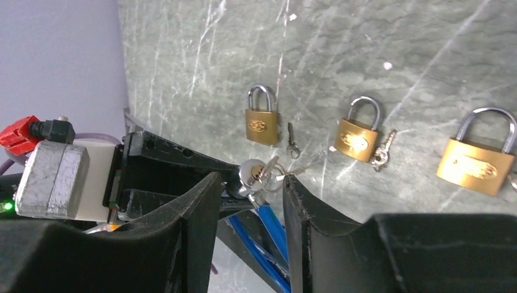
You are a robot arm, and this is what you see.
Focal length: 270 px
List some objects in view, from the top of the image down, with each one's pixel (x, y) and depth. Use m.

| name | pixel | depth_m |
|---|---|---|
| brass padlock | [261, 127] | 0.322 |
| brass padlock | [358, 143] | 0.240 |
| brass padlock | [485, 171] | 0.179 |

